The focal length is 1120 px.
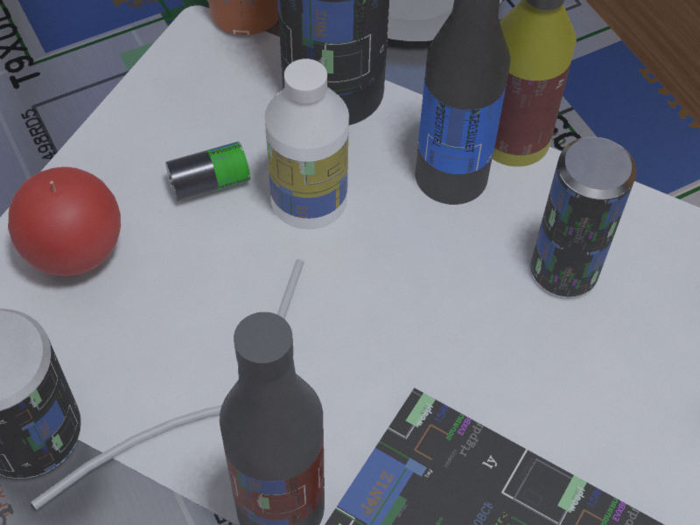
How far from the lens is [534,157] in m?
0.92

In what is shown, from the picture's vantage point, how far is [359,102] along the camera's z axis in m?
0.93

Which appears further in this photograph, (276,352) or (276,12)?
(276,12)

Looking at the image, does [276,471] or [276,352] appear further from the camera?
[276,471]

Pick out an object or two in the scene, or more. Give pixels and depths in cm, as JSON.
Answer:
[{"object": "battery", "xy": [207, 171], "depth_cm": 87.8}, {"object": "can", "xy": [582, 215], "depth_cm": 76.2}, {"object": "bottle", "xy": [307, 148], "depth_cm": 80.1}]

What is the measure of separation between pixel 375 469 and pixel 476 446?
72 mm

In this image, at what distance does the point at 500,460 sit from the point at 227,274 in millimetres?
253

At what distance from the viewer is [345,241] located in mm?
879

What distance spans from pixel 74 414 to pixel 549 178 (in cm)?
42.1

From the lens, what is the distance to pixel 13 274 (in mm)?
858

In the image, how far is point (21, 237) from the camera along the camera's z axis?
808mm

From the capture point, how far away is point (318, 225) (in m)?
0.88

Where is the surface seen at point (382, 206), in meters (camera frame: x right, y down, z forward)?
(0.026, -0.045, 0.898)

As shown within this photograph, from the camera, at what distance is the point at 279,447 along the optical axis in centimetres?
61.9

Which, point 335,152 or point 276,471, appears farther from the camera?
point 335,152

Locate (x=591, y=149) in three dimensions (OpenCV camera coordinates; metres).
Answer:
(0.165, -0.077, 0.761)

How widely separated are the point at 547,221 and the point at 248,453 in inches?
11.72

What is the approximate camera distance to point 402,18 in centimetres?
101.1
